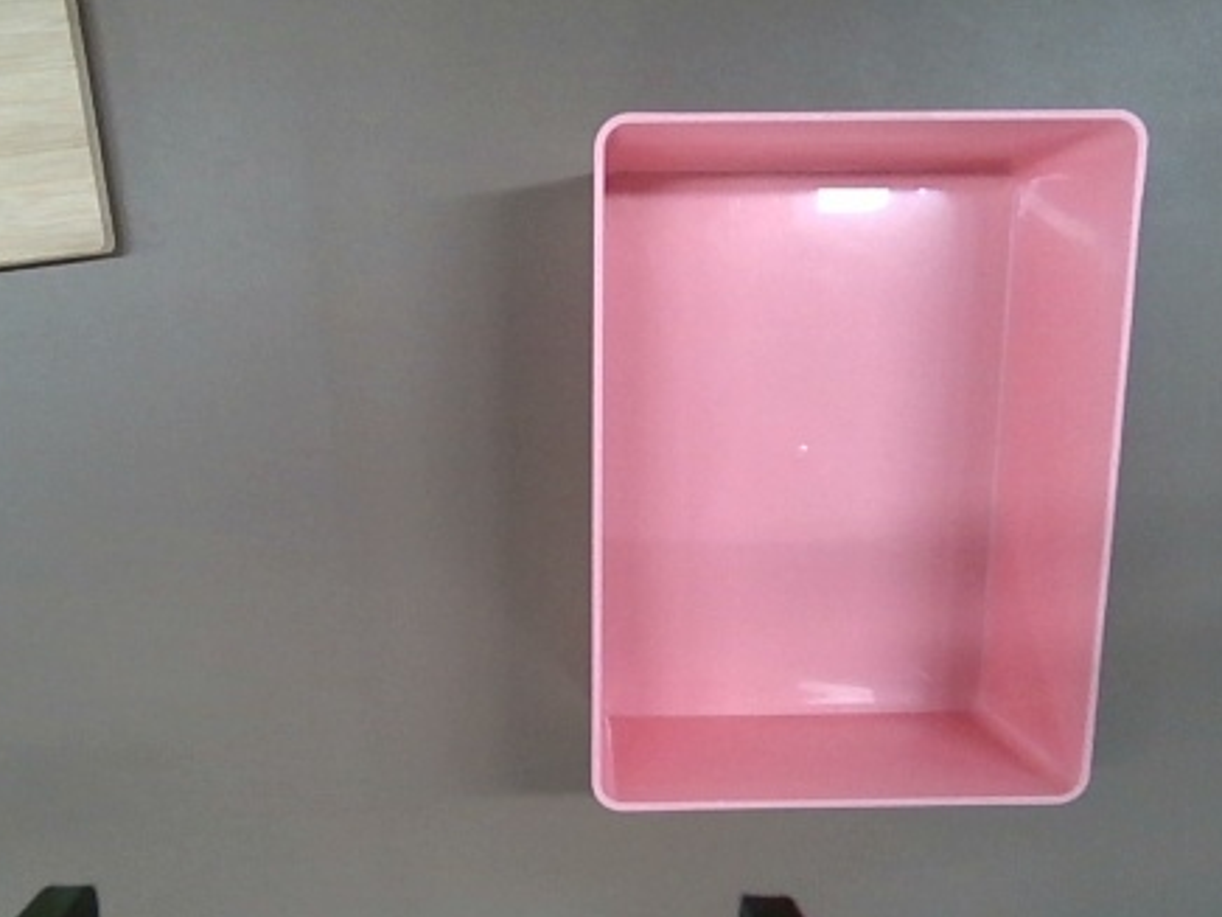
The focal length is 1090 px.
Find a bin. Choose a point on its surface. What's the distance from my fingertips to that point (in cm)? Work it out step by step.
Where the fingertips would meet: at (429, 915), depth ≈ 16.4 cm
Bin: at (1066, 461), depth ≈ 53.0 cm
Ahead = object depth - fingertip depth = 53.0 - 16.4 = 36.6 cm
Right of the fingertips ≈ 28.9 cm
Down from the fingertips ≈ -8.9 cm
Total distance = sqrt(ahead^2 + right^2 + down^2) = sqrt(36.6^2 + 28.9^2 + (-8.9)^2) = 47.5 cm
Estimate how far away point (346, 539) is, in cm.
60.2
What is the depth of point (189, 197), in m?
0.569
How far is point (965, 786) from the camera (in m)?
0.531
